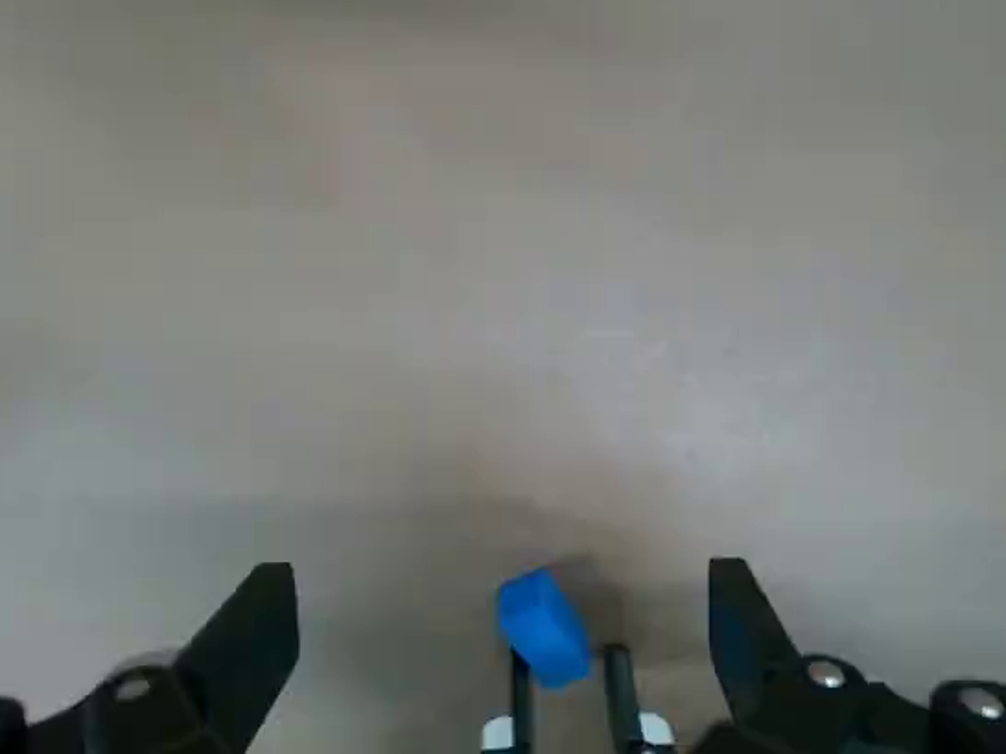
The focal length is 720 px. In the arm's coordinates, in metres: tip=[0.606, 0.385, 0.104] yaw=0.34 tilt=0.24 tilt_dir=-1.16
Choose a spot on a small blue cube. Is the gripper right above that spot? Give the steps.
Small blue cube: pixel (538, 620)
Spot straight below the gripper: (518, 372)
Gap right in the picture ≈ 0.006 m
Gap up in the picture ≈ -0.086 m
Picture right, in the arm's axes = (cos(yaw), sin(yaw)) = (cos(0.34), sin(0.34)) = (0.943, 0.333)
Picture up, in the arm's axes = (-sin(yaw), cos(yaw)) = (-0.333, 0.943)
Move = gap right × picture right + gap up × picture up = 0.006 × (0.943, 0.333) + (-0.086) × (-0.333, 0.943) = (0.034, -0.079) m
Goal = tip + move = (0.606, 0.385) + (0.034, -0.079) = (0.640, 0.306) m
Length of the move = √(0.034² + (-0.079)²) = 0.086 m
Lined up (within 0.02 m)? 0.086 ≥ 0.02, so no
